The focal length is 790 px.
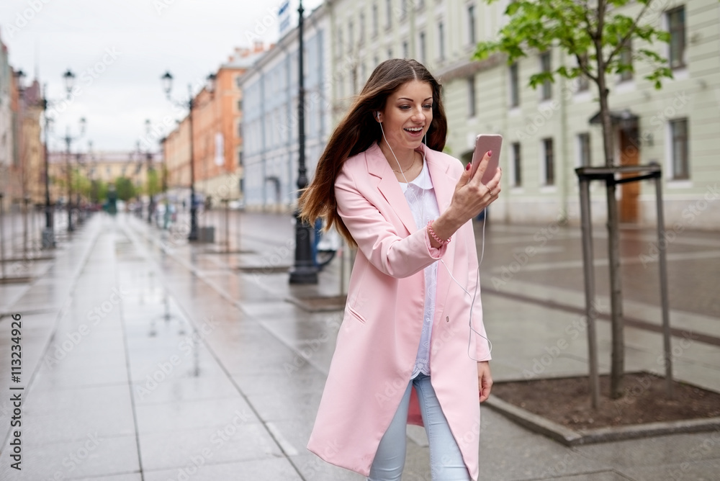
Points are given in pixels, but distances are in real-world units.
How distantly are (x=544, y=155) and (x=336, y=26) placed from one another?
78.3 ft

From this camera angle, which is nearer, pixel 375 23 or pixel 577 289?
pixel 577 289

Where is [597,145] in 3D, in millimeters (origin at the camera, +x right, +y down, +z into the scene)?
(8186, -3282, 27047)

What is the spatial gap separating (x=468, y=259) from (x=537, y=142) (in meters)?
29.4

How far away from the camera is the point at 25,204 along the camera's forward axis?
19.6 metres

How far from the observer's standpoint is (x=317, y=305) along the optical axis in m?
10.5

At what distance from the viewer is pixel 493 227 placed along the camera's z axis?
30609 mm

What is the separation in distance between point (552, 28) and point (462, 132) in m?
31.0

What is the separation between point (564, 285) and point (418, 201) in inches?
397

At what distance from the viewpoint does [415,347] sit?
2.57 meters

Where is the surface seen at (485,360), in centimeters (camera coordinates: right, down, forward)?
(43, 41, 271)

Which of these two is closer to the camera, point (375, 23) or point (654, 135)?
point (654, 135)

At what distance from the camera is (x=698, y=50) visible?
22312 millimetres

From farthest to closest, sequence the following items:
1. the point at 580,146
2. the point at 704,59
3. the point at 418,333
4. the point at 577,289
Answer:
the point at 580,146
the point at 704,59
the point at 577,289
the point at 418,333

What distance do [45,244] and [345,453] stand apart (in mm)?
24894

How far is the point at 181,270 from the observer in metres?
16.8

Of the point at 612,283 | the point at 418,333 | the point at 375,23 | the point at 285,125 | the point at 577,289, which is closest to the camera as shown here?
the point at 418,333

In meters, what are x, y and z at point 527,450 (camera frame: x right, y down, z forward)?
(0.97, 1.22, 4.58)

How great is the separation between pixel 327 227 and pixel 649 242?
698 inches

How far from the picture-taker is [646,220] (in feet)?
80.1

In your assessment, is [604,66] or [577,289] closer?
[604,66]

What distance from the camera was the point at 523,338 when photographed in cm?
808

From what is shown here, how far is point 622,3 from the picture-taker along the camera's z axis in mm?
5938
